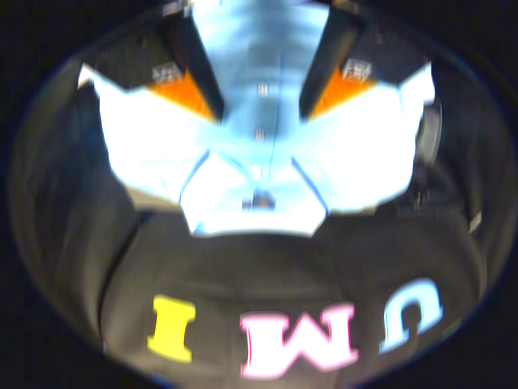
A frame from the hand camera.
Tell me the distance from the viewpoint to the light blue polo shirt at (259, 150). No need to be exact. approx. 160mm
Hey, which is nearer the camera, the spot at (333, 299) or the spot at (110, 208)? the spot at (333, 299)
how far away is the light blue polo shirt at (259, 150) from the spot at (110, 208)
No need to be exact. approx. 707mm
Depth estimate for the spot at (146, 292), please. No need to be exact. approx. 425mm
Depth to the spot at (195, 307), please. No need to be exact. approx. 417mm
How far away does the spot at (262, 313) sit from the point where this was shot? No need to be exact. approx. 418mm
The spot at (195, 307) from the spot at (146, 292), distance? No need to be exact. approx. 188mm
